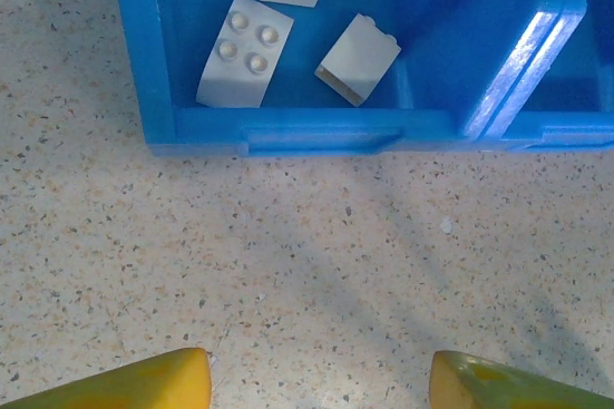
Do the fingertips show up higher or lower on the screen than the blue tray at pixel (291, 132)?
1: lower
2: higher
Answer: 1
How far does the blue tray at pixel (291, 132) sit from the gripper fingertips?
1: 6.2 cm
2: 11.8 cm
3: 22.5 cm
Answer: 2
